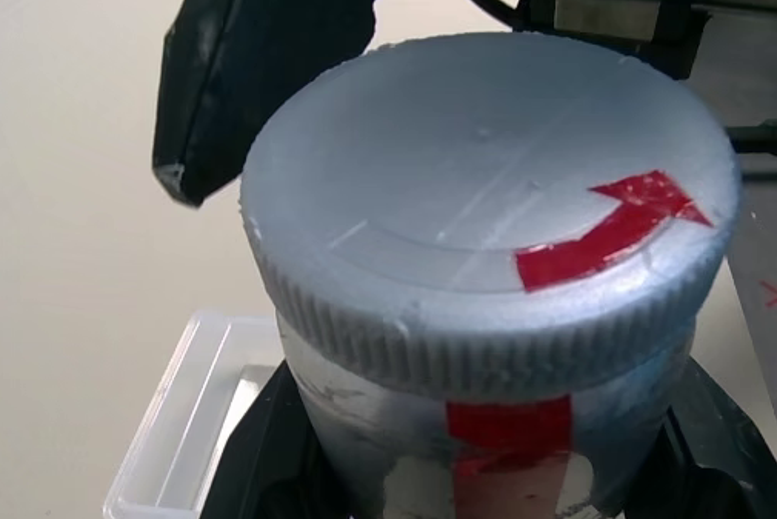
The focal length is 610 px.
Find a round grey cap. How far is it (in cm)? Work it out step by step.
Location: (485, 211)
Edge pixels: (243, 217), (733, 217)
Apparent span = 733 - 243 = 490 px
Physical span ≈ 5.2 cm
Distance = focal length × physical span / apparent span = 610 × 5.2 / 490 = 6.5 cm
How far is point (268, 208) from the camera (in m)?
0.066
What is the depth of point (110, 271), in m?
0.321
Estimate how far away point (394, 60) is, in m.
0.081
